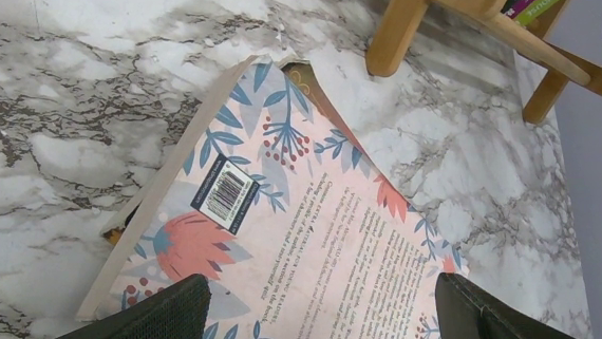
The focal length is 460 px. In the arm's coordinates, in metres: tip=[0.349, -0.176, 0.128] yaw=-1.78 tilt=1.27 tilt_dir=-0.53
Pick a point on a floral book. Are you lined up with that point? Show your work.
Floral book: pixel (268, 210)
Where the gripper would land, going straight down: (230, 296)
Error right in the image ≈ 0.015 m
Error up in the image ≈ 0.039 m
Image right, in the arm's axes = (cos(yaw), sin(yaw)) = (cos(-1.78), sin(-1.78)) = (-0.208, -0.978)
Image up, in the arm's axes = (-sin(yaw), cos(yaw)) = (0.978, -0.208)
Move = error right · image right + error up · image up = 0.015 · (-0.208, -0.978) + 0.039 · (0.978, -0.208) = (0.035, -0.023) m
New position = tip + move = (0.349, -0.176) + (0.035, -0.023) = (0.384, -0.199) m
Length of the move = √(0.035² + (-0.023)²) = 0.042 m
Lined up (within 0.02 m)? 0.042 ≥ 0.02, so no
